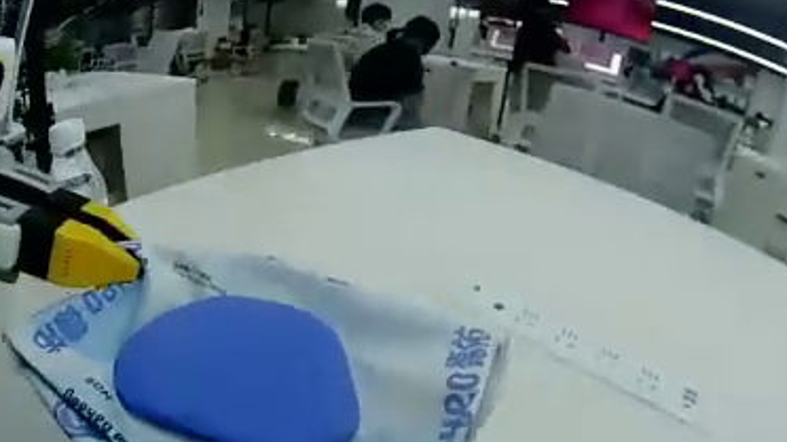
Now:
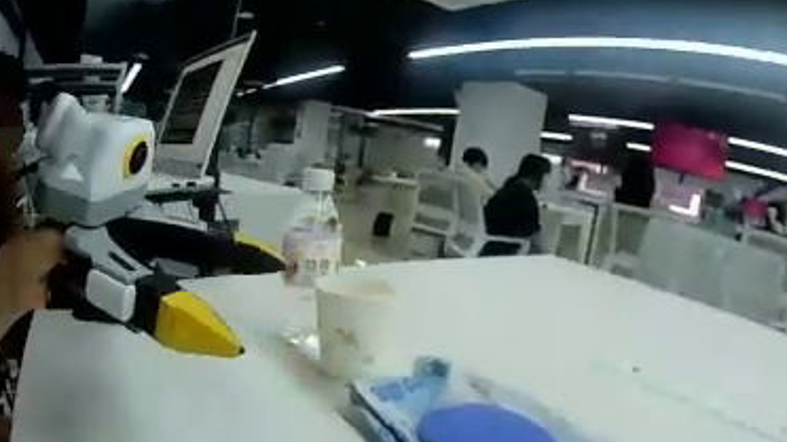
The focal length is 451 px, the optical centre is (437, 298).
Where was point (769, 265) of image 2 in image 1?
[693, 138]
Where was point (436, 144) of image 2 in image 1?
[344, 4]
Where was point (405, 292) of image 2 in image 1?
[239, 209]
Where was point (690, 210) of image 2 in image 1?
[610, 69]
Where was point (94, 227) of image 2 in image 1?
moved
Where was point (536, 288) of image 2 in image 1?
[405, 177]
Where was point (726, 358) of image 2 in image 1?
[630, 269]
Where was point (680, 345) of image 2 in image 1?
[572, 252]
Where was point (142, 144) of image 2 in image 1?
moved
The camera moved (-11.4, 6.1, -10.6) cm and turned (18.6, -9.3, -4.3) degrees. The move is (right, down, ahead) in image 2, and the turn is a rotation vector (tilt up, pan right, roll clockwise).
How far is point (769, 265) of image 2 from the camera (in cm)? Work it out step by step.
In image 1: (693, 138)
Lens distortion: too large to triangulate
Estimated depth ≈ 100.4 cm
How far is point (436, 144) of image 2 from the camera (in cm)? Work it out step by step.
In image 1: (344, 4)
Lens distortion: too large to triangulate
Estimated depth ≈ 526.7 cm
